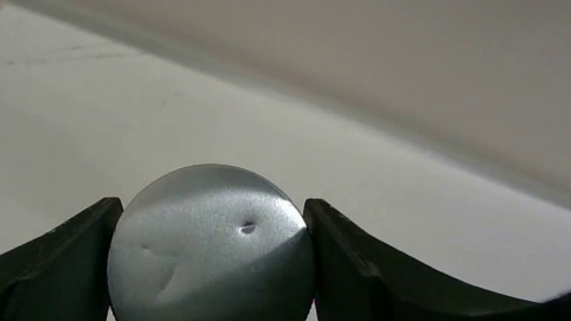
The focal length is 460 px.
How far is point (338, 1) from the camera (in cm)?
48.6
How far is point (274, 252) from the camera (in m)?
0.13
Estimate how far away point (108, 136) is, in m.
0.50
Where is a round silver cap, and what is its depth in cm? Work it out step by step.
Position in the image: (210, 264)
Endpoints: (108, 272), (313, 272)
Apparent size = 313 - 108 = 205 px
True size ~ 5.7 cm
Depth = focal length * true size / apparent size = 460 * 5.7 / 205 = 12.8 cm
